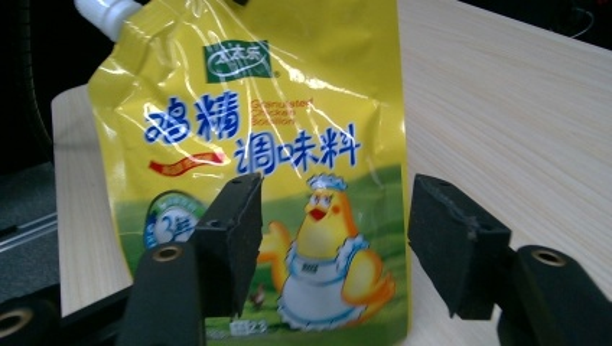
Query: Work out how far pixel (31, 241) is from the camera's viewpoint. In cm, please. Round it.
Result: About 102 centimeters
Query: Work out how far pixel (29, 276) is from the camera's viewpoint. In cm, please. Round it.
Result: About 94 centimeters
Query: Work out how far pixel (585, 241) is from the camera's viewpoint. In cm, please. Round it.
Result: About 21 centimeters
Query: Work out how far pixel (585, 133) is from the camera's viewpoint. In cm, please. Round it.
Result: About 28 centimeters
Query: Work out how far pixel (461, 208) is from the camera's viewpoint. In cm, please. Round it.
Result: About 7 centimeters
